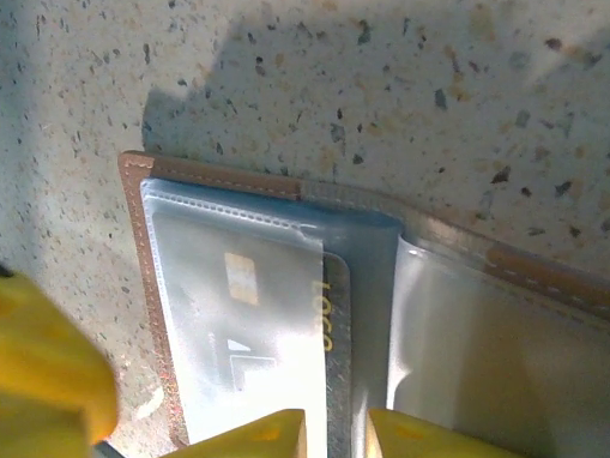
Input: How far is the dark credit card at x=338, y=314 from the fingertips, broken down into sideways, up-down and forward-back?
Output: 0.0 centimeters to the right / 2.5 centimeters up / 0.4 centimeters forward
